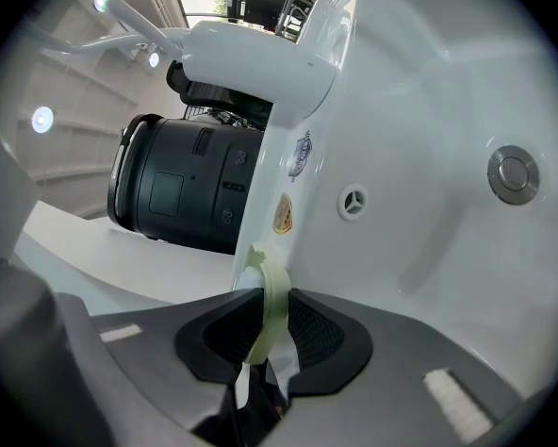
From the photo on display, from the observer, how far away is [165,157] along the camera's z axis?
41.9cm

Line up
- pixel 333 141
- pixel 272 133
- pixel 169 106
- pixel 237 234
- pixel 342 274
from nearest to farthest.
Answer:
pixel 333 141 → pixel 342 274 → pixel 272 133 → pixel 237 234 → pixel 169 106

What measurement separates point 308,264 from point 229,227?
456 mm

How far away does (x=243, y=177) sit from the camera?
0.503 metres

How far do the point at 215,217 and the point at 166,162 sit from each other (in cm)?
28.2

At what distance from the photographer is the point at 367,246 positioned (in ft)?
0.330

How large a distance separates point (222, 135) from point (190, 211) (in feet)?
1.030

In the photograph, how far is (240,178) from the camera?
0.501m

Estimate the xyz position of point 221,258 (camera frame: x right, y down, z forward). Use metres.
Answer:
(-0.189, 0.118, 0.450)

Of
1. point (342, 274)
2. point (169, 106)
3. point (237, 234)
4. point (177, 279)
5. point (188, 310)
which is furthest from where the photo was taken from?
point (169, 106)

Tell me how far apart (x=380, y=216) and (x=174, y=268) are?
1.473 feet

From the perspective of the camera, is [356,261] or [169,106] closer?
[356,261]

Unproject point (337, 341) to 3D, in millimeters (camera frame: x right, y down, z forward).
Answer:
(27, 55, 53)

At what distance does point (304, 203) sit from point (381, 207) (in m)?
0.058

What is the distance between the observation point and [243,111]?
2.352 ft

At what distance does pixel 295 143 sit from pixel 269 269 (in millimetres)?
115

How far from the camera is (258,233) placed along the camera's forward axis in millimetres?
176

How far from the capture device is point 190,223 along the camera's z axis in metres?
0.475

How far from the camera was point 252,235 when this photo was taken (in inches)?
7.14

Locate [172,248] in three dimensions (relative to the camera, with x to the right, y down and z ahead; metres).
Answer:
(-0.353, 0.084, 0.404)

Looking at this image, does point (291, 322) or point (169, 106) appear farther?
point (169, 106)

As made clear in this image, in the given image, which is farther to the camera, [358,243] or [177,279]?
[177,279]

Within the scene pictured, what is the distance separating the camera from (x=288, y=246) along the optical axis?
0.110 meters
